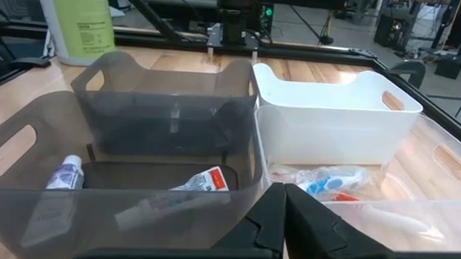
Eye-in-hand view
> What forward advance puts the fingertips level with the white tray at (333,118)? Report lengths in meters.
Approximately 0.199 meters.
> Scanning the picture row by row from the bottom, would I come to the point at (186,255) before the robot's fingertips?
Yes.
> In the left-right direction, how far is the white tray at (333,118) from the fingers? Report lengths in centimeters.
6.8 centimeters to the right.
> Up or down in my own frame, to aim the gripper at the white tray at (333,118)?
Down.
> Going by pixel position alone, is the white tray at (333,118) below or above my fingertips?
Above.
